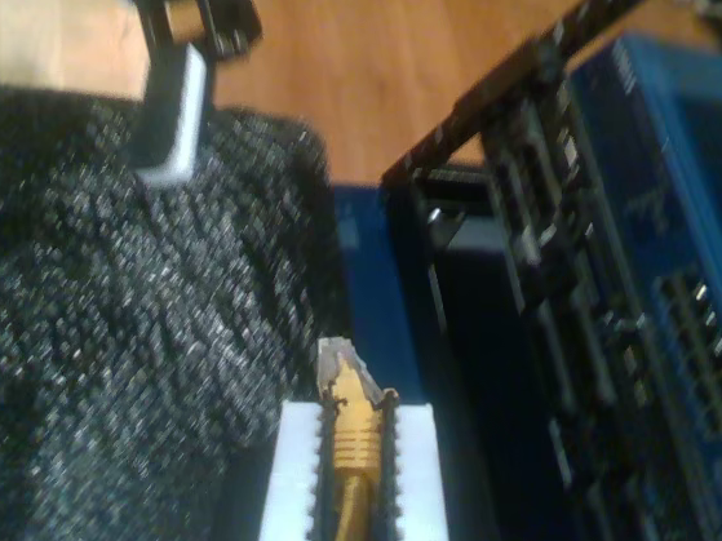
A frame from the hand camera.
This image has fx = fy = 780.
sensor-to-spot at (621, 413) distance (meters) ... 0.44
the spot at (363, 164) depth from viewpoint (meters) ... 1.72
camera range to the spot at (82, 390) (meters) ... 0.45
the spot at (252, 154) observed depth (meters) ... 0.55
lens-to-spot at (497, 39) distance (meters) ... 2.11
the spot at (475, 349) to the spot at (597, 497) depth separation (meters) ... 0.15
